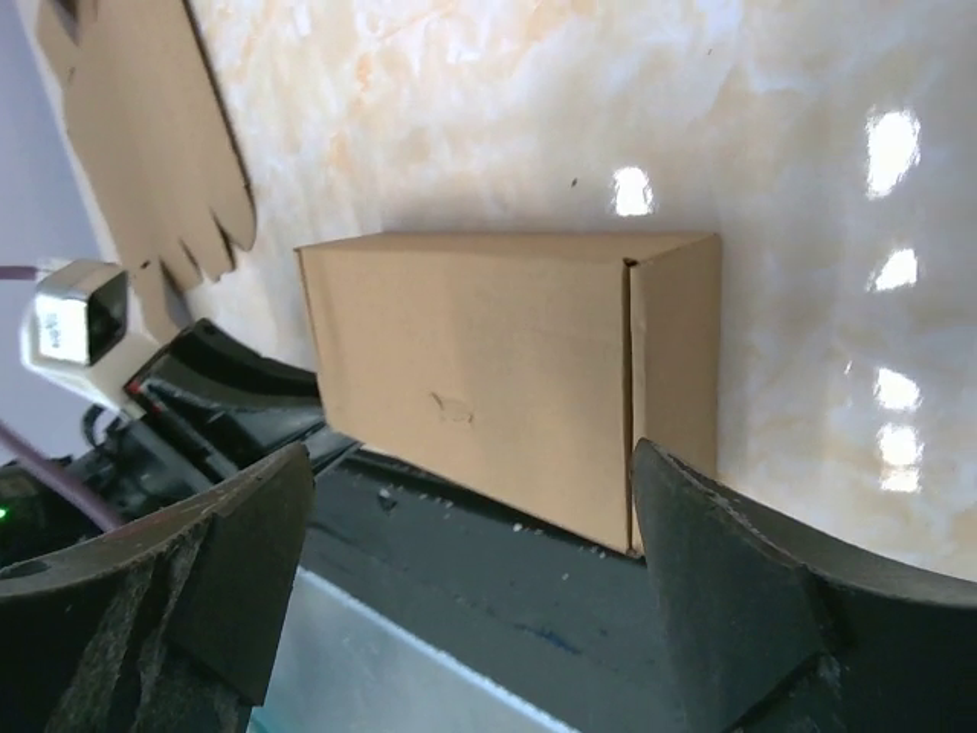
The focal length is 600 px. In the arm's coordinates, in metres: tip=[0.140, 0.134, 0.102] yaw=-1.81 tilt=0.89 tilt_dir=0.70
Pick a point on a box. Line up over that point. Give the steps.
Box: at (510, 362)
Going straight down, the gripper lands at: (580, 398)
Gap right in the image ≈ -0.029 m
Gap up in the image ≈ 0.003 m
Image right, in the arm's axes = (cos(yaw), sin(yaw)) = (cos(-1.81), sin(-1.81)) = (-0.237, -0.972)
Image up, in the arm's axes = (-sin(yaw), cos(yaw)) = (0.972, -0.237)
Move = gap right · image right + gap up · image up = -0.029 · (-0.237, -0.972) + 0.003 · (0.972, -0.237) = (0.010, 0.027) m
Target = tip + move = (0.140, 0.134) + (0.010, 0.027) = (0.150, 0.161) m
Distance to move = √(0.010² + 0.027²) = 0.029 m
Lined up before moving (within 0.02 m)? 0.029 ≥ 0.02, so no
